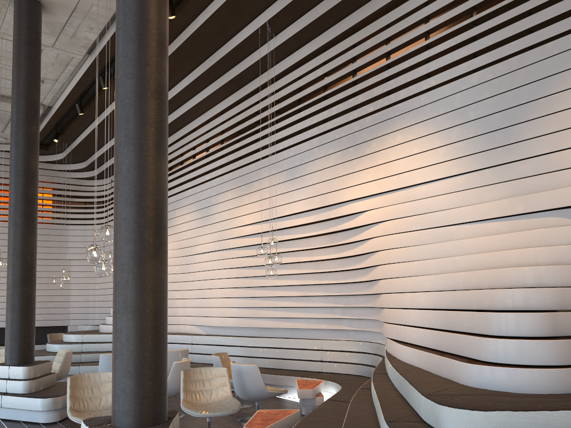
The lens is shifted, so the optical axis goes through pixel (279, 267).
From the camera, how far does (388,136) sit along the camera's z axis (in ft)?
20.0

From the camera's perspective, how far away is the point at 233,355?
905 centimetres

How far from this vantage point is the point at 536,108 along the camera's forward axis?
4.67 m

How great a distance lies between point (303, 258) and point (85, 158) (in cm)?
941

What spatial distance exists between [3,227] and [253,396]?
1144cm

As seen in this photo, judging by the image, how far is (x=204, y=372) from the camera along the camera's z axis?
5882mm

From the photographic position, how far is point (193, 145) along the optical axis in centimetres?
1050

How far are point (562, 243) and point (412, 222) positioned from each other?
69.9 inches

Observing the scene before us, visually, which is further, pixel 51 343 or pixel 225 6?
pixel 51 343

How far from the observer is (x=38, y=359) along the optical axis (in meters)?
9.48

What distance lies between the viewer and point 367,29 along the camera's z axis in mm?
6537

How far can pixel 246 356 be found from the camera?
8865 mm

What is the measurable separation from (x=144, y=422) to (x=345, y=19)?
589 cm

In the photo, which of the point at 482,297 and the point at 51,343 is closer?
the point at 482,297

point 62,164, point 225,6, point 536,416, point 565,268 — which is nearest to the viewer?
point 536,416

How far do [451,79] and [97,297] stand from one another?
12.2 m

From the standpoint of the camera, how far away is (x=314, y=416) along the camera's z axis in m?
4.98

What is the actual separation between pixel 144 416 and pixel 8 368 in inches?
175

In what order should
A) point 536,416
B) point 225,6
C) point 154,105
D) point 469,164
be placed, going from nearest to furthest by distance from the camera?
point 536,416 → point 154,105 → point 469,164 → point 225,6

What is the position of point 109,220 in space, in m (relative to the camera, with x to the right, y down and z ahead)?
(-4.97, -1.37, 14.35)

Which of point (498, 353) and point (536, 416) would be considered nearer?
point (536, 416)

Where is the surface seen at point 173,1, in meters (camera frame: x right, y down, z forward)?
(-1.60, -4.01, 7.44)

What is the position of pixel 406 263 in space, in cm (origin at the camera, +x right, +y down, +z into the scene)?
(147, -4, 570)
